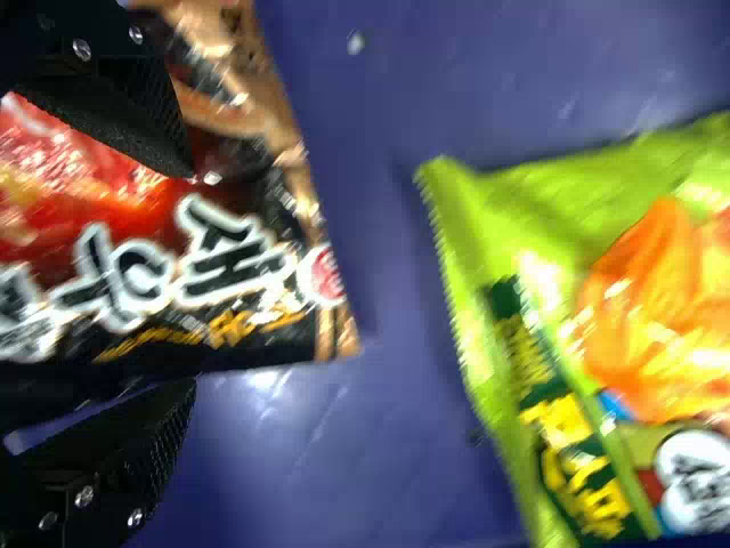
[request] Of point (266, 391) and point (230, 211), which lies nearer to the camera?
[reply] point (230, 211)
[request] does point (372, 507) sit closer to the lens than point (131, 356) does
Answer yes or no.
[reply] no
[request] which is nearer, point (710, 200) or the red-and-black snack bag seen at (245, 287)
[reply] point (710, 200)
[request] For this image, determine the depth of point (449, 154). (in m)
[reply] 0.186
[request] Would you say point (486, 101) lies more than 0.28 m from where the camera is? Answer yes or no.
[reply] no
